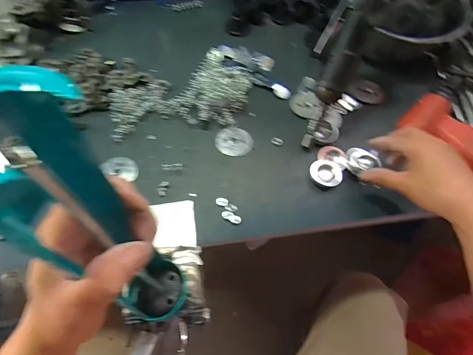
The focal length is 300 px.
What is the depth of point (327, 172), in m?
0.393
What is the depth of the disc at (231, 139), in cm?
42.7
